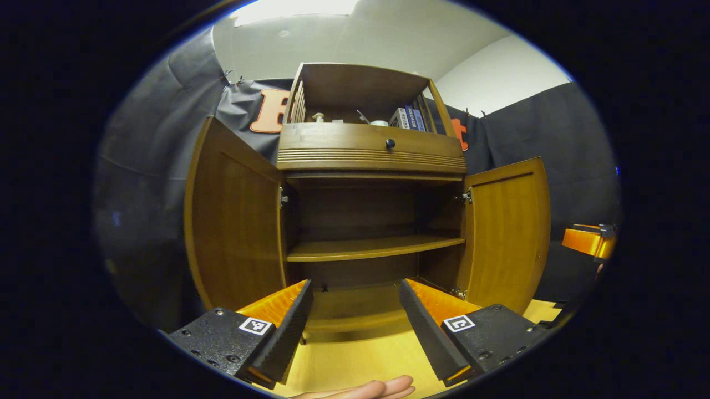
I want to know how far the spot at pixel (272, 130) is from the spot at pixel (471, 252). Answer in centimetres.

96.1 centimeters

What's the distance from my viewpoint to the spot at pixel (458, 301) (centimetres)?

8.3 centimeters

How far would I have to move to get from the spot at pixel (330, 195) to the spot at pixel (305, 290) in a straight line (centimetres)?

61.4 centimeters

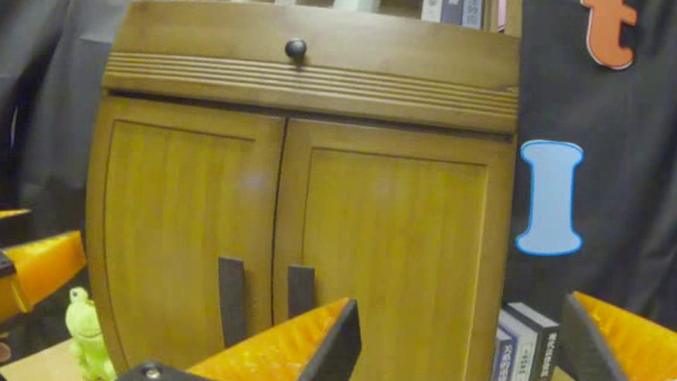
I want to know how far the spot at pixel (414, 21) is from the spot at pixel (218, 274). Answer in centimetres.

41.6 centimeters

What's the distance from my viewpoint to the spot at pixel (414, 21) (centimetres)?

44.2 centimeters

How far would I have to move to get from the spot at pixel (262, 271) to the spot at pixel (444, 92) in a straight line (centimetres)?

32.5 centimeters

